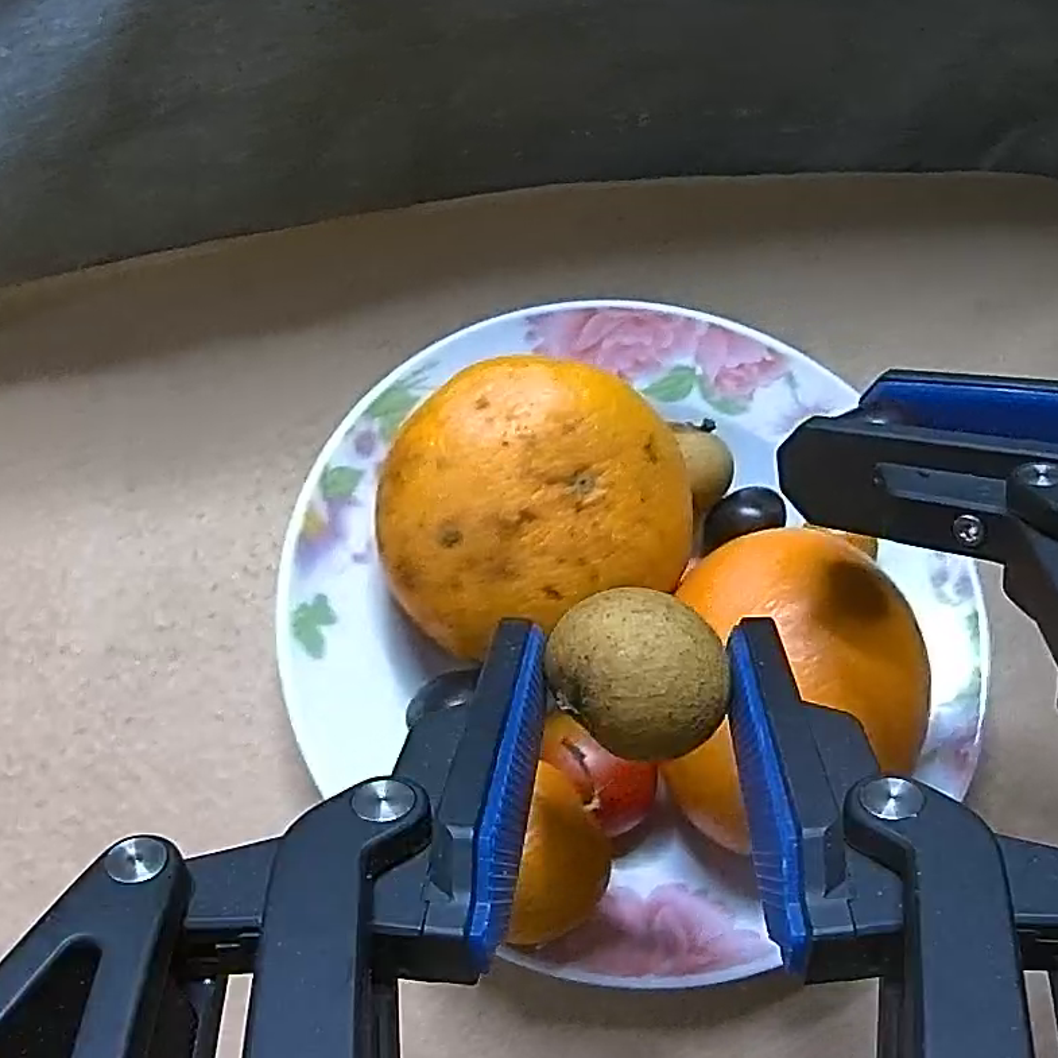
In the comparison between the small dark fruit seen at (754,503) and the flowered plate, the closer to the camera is the flowered plate.
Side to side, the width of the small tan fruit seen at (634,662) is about 3 centimetres.
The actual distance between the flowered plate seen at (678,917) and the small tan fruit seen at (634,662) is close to 9 centimetres.
